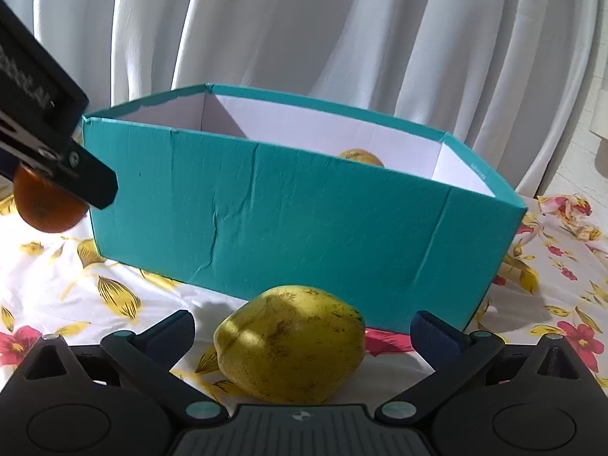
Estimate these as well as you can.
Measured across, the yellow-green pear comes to 6 centimetres.
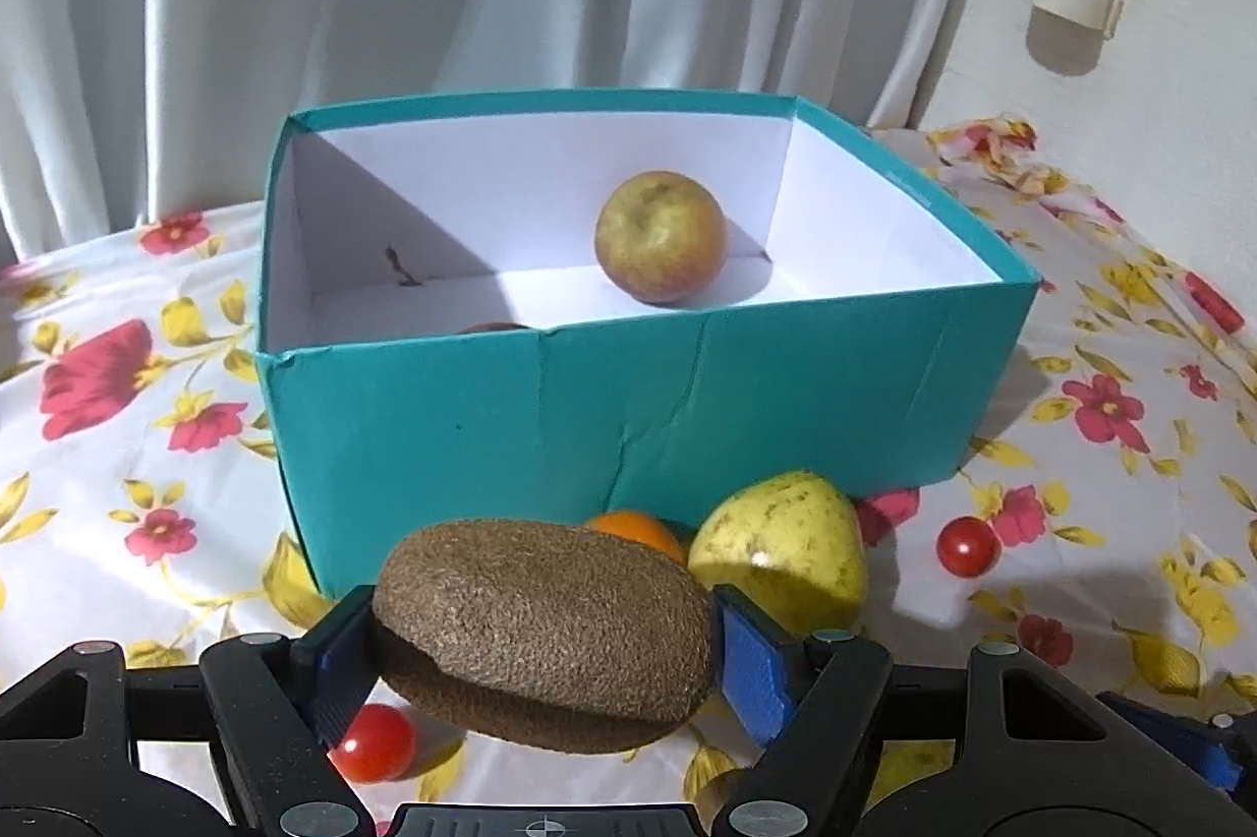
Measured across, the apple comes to 7 centimetres.
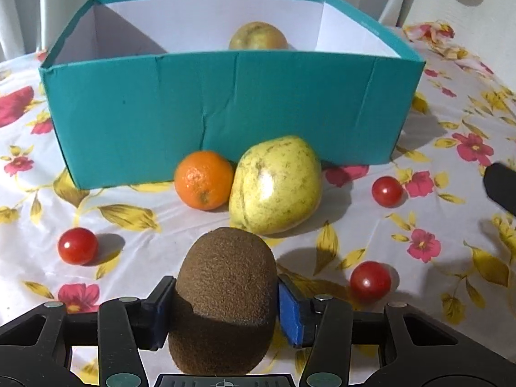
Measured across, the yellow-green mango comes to 6 centimetres.
